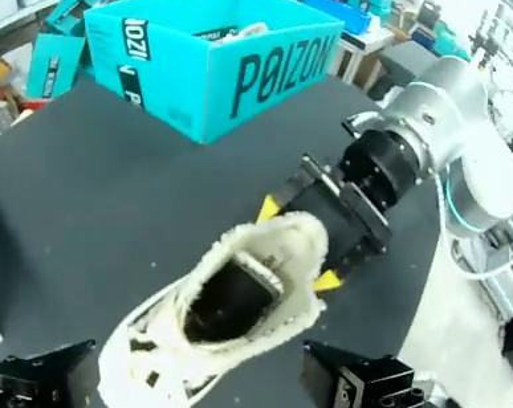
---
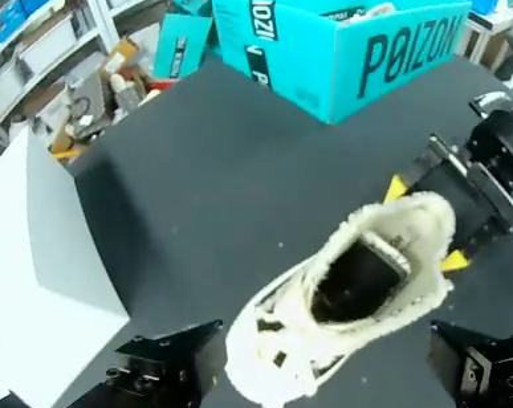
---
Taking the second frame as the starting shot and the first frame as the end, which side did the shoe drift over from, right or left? right
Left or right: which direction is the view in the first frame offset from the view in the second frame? right
